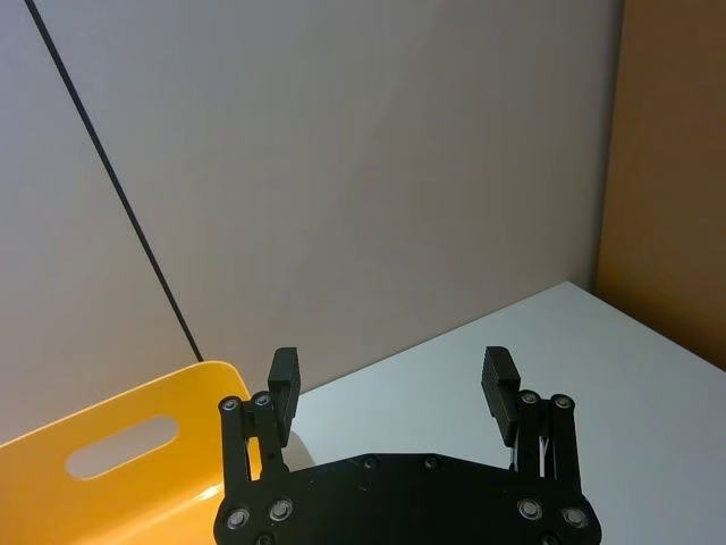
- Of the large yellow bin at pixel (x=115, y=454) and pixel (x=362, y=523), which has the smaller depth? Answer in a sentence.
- Pixel (x=362, y=523) is in front.
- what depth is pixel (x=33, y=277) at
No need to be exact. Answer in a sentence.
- That's 324 millimetres.
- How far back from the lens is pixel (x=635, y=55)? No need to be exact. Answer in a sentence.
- The depth is 400 millimetres.
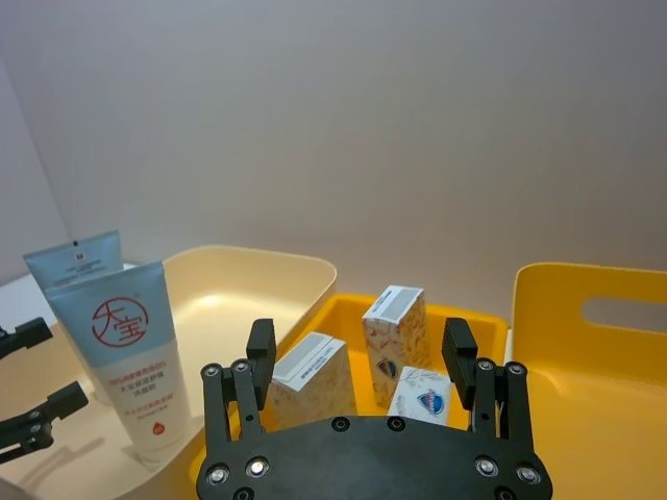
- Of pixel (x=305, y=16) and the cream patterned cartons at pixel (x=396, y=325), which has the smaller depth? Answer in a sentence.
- The cream patterned cartons at pixel (x=396, y=325) is in front.
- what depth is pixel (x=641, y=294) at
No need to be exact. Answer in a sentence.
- That's 354 millimetres.
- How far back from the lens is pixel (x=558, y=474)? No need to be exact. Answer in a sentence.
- The depth is 315 millimetres.
